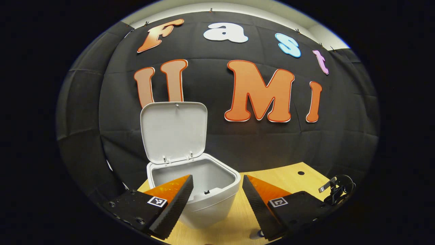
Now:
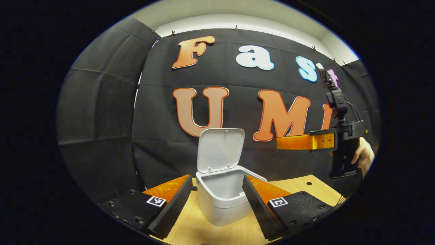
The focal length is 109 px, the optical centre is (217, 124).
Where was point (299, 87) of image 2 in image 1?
[279, 60]
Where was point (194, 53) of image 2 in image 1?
[160, 35]
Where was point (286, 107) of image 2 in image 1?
[264, 80]
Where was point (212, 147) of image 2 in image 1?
[162, 129]
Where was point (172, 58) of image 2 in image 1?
[139, 44]
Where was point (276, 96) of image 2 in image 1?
[251, 67]
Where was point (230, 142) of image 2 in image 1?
[186, 121]
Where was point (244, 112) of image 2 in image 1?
[210, 87]
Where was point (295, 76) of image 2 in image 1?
[275, 49]
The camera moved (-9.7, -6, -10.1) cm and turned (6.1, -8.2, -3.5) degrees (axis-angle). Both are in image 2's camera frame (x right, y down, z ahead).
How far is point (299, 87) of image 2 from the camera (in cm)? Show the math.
In image 1: (279, 60)
Lens distortion: too large to triangulate
Estimated depth: about 50.3 cm
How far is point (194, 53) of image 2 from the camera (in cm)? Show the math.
In image 1: (160, 35)
Lens distortion: too large to triangulate
Estimated depth: about 56.6 cm
